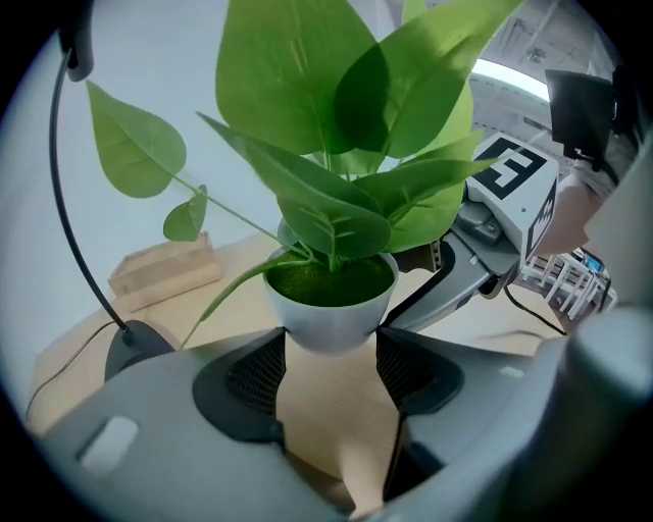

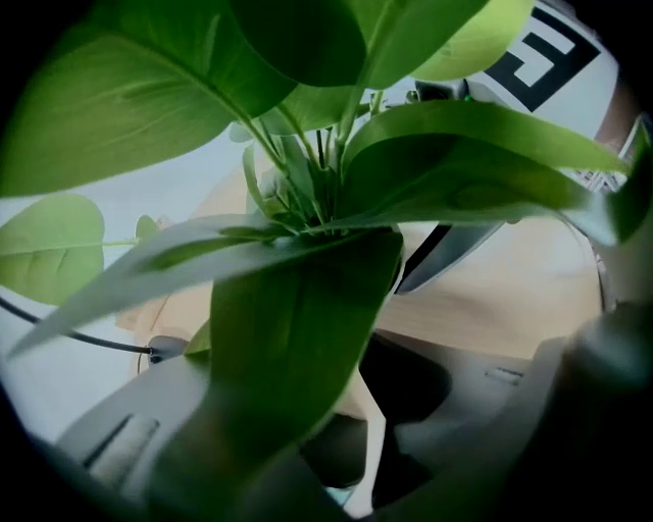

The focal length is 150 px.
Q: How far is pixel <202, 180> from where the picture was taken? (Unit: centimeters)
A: 35.5 centimetres.
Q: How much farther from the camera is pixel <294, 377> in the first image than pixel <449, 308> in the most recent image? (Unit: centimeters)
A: 2.5 centimetres.
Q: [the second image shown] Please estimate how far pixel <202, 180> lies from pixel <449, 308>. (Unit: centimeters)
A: 61.3 centimetres.
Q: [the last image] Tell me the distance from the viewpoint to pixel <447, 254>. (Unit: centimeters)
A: 7.4 centimetres.
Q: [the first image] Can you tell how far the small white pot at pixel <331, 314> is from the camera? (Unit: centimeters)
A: 7.0 centimetres.
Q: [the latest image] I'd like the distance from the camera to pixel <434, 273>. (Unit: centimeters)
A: 8.2 centimetres.
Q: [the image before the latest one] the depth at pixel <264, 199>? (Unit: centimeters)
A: 52.0 centimetres.
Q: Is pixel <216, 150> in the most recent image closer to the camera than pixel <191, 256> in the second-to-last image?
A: No.
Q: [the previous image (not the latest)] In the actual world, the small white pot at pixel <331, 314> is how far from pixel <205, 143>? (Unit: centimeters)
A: 51.0 centimetres.
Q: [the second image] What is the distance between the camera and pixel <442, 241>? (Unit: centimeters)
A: 7.4 centimetres.
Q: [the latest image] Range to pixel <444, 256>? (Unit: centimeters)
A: 7.6 centimetres.
